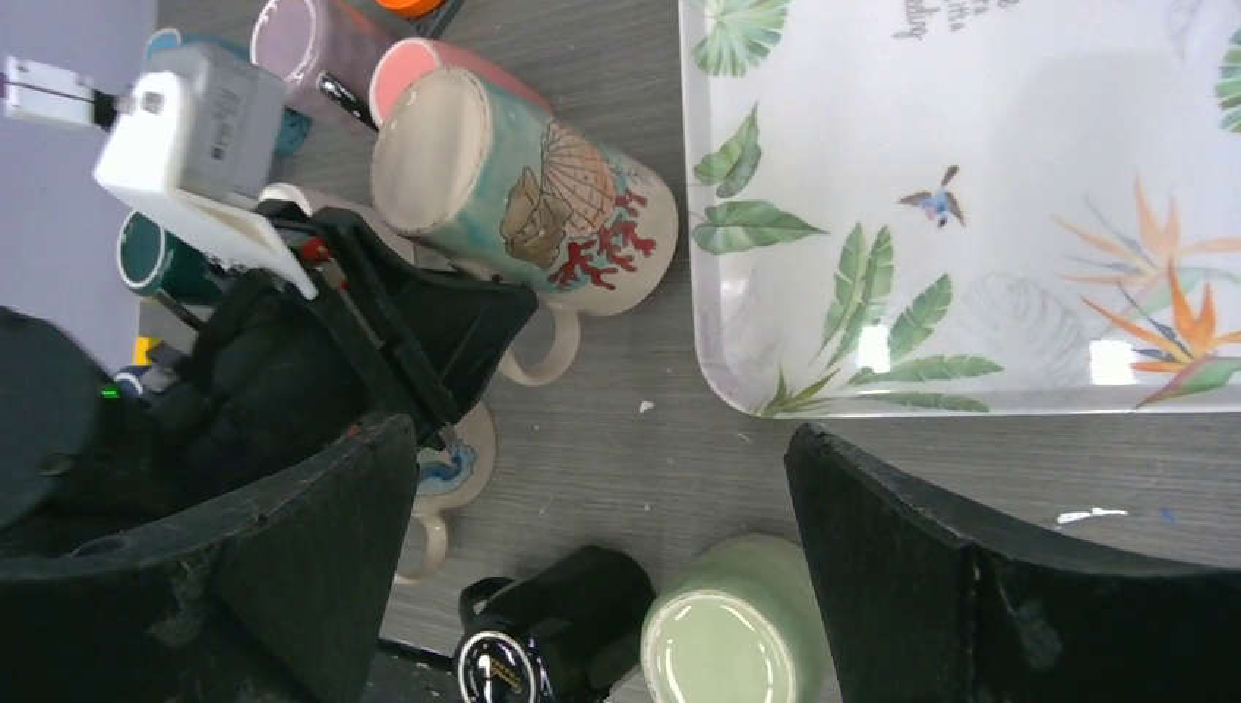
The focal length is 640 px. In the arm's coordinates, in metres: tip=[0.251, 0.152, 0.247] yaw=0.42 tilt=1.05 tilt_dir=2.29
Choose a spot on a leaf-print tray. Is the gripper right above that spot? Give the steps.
Leaf-print tray: pixel (963, 157)
Going straight down, the gripper lands at: (795, 428)
Offset right in the image ≈ 0.090 m
Offset up in the image ≈ 0.138 m
Image right, in the arm's axes = (cos(yaw), sin(yaw)) = (cos(0.42), sin(0.42)) = (0.913, 0.408)
Image up, in the arm's axes = (-sin(yaw), cos(yaw)) = (-0.408, 0.913)
Move = offset right × image right + offset up × image up = 0.090 × (0.913, 0.408) + 0.138 × (-0.408, 0.913) = (0.026, 0.163) m
Target = tip + move = (0.251, 0.152) + (0.026, 0.163) = (0.277, 0.315) m
Distance to move = √(0.026² + 0.163²) = 0.165 m
Lined up (within 0.02 m)? 0.165 ≥ 0.02, so no
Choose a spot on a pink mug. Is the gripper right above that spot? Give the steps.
Pink mug: pixel (420, 54)
Going straight down, the gripper lands at: (795, 428)
Offset right in the image ≈ -0.181 m
Offset up in the image ≈ 0.212 m
Image right, in the arm's axes = (cos(yaw), sin(yaw)) = (cos(0.42), sin(0.42)) = (0.913, 0.408)
Image up, in the arm's axes = (-sin(yaw), cos(yaw)) = (-0.408, 0.913)
Move = offset right × image right + offset up × image up = -0.181 × (0.913, 0.408) + 0.212 × (-0.408, 0.913) = (-0.252, 0.120) m
Target = tip + move = (0.251, 0.152) + (-0.252, 0.120) = (-0.001, 0.272) m
Distance to move = √((-0.252)² + 0.120²) = 0.279 m
Lined up (within 0.02 m)? 0.279 ≥ 0.02, so no
